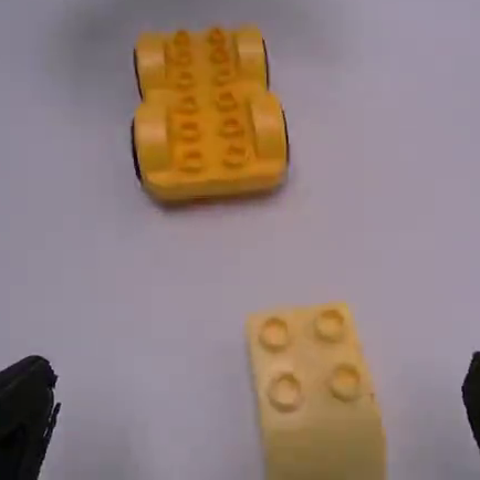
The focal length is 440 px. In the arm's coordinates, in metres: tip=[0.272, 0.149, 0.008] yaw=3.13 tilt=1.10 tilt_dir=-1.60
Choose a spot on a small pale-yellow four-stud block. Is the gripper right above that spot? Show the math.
Small pale-yellow four-stud block: at (324, 436)
Where the gripper would land: (259, 405)
Offset right in the image ~ 0.017 m
Offset up in the image ~ -0.008 m
Image right, in the arm's axes = (cos(yaw), sin(yaw)) = (cos(3.13), sin(3.13)) = (-1.000, 0.012)
Image up, in the arm's axes = (-sin(yaw), cos(yaw)) = (-0.012, -1.000)
Move = offset right * image right + offset up * image up = 0.017 * (-1.000, 0.012) + (-0.008) * (-0.012, -1.000) = (-0.017, 0.008) m
Goal = tip + move = (0.272, 0.149) + (-0.017, 0.008) = (0.255, 0.157) m
Distance to move = sqrt((-0.017)**2 + 0.008**2) = 0.019 m
Lined up (within 0.02 m)? 0.019 < 0.02, so yes
